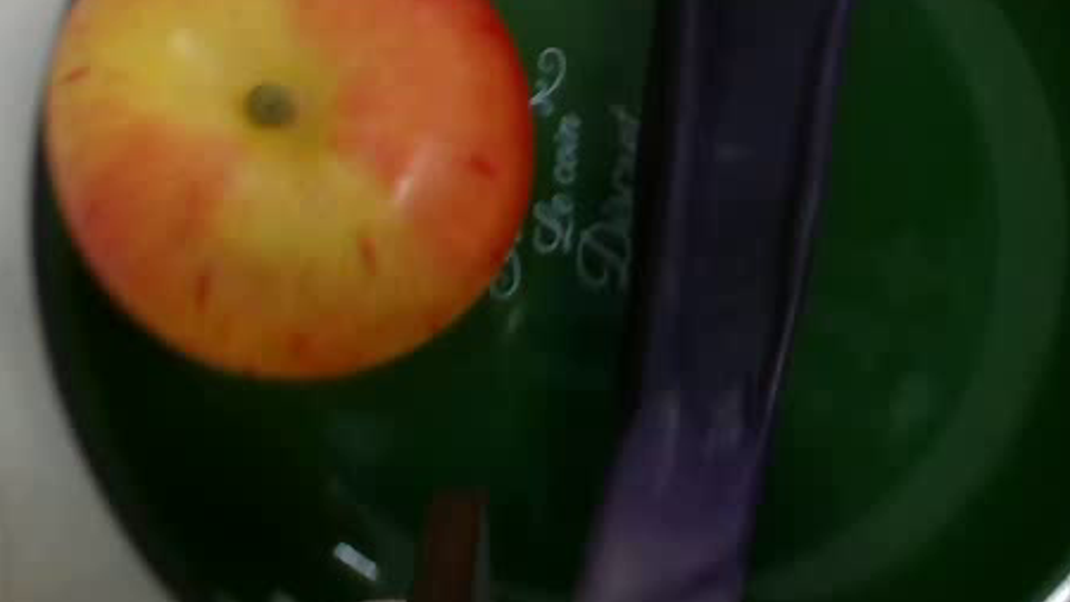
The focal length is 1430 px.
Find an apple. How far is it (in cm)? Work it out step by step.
Pixel: (286, 132)
Edge pixels: (46, 133), (529, 133)
Size in the image = 529 - 46 = 483 px
Physical size ~ 8.3 cm
Depth = focal length * physical size / size in the image = 1430 * 8.3 / 483 = 24.6 cm
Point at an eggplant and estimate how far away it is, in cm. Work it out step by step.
Pixel: (721, 260)
Edge pixels: (646, 238), (808, 264)
Size in the image = sqrt((808 - 646)**2 + (264 - 238)**2) = 164 px
Physical size ~ 3.0 cm
Depth = focal length * physical size / size in the image = 1430 * 3.0 / 164 = 26.2 cm
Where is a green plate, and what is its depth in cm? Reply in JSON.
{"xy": [997, 377], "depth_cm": 29.5}
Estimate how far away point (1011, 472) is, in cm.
28.6
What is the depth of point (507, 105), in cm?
25.3
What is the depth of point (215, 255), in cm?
24.0
